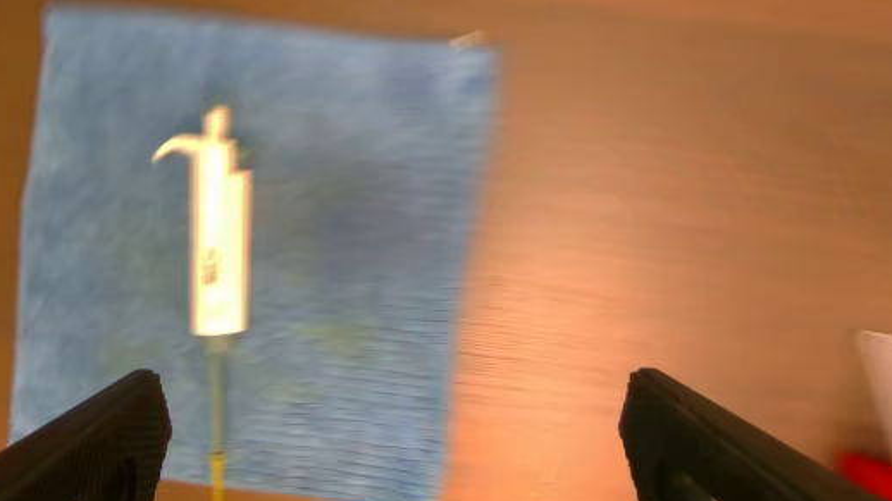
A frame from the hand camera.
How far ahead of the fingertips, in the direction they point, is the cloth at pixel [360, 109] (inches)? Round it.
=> About 11 inches
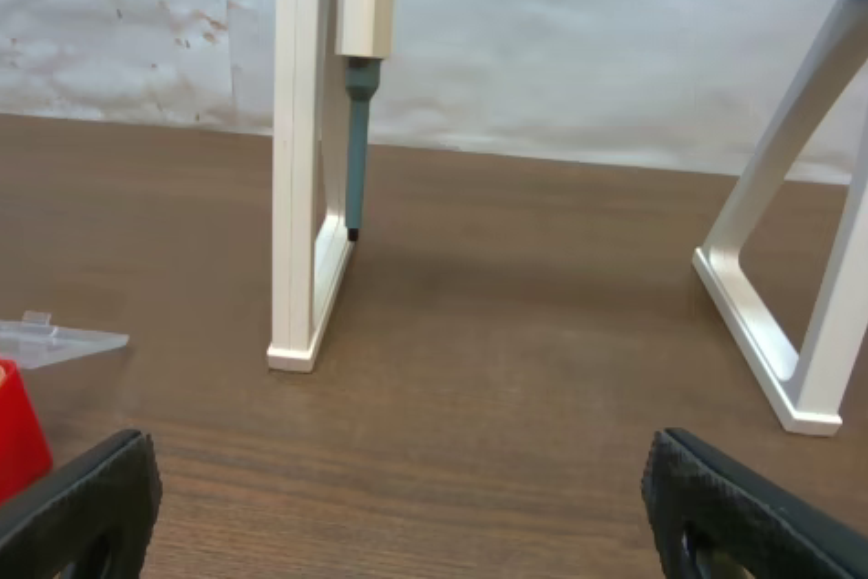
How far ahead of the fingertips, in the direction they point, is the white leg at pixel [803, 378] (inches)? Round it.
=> About 7 inches
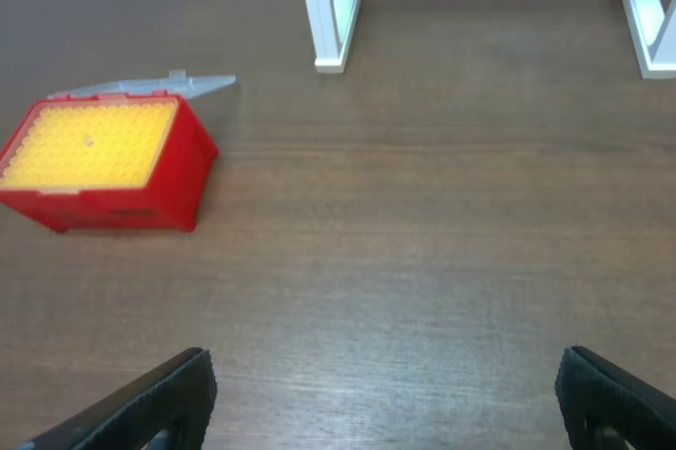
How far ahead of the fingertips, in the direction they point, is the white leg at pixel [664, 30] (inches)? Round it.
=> About 11 inches
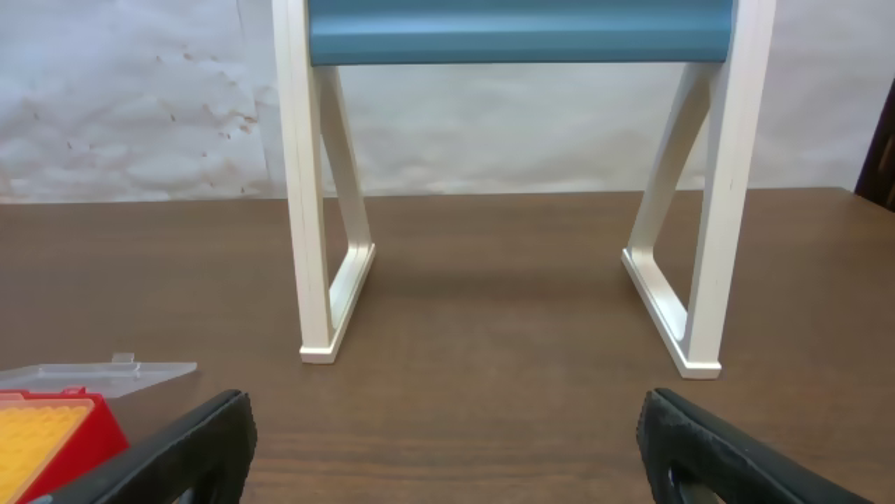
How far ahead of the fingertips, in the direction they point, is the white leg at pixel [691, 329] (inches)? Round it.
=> About 7 inches
